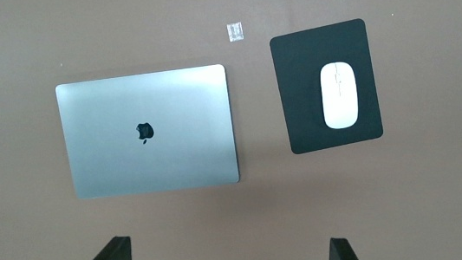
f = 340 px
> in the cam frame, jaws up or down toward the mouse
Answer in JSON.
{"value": "up"}
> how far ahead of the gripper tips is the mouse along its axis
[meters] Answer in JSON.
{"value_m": 0.409}
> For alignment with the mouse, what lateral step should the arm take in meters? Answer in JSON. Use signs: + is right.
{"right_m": 0.156}
